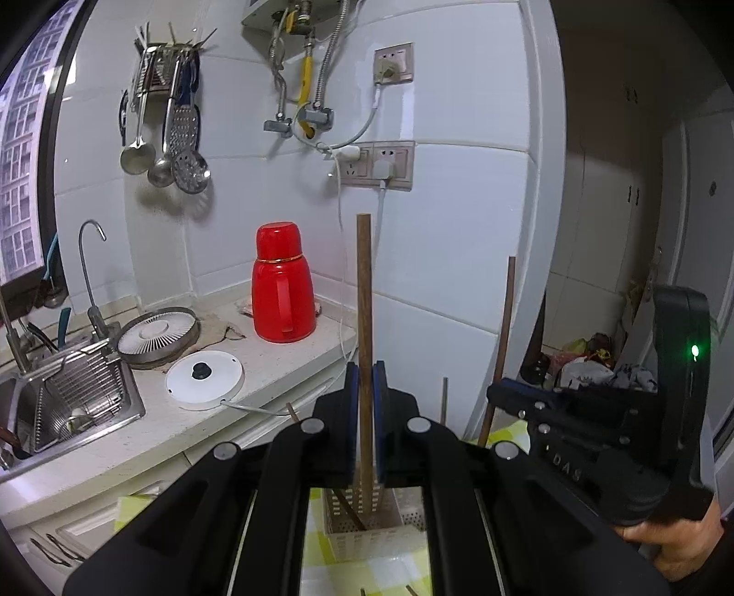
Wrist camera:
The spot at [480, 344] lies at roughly 47 cm from the camera.
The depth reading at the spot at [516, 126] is 32 cm.
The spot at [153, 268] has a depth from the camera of 60 cm.
